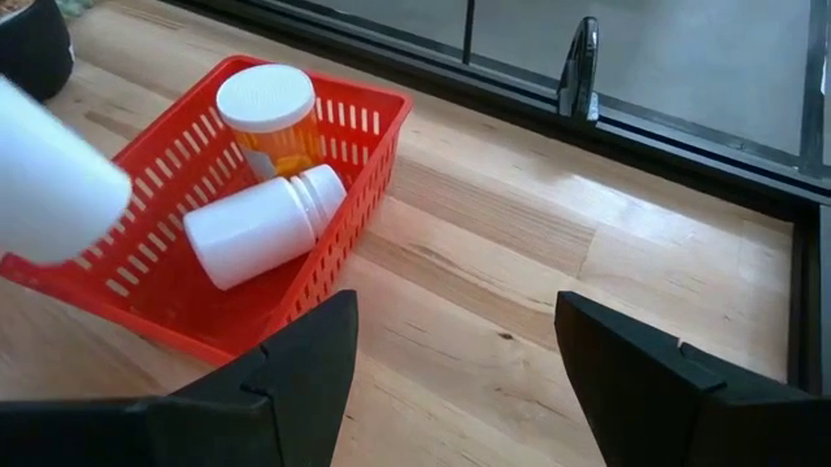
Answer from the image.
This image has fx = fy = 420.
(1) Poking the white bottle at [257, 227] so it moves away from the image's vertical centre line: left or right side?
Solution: right
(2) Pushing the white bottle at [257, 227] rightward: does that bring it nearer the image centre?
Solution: yes
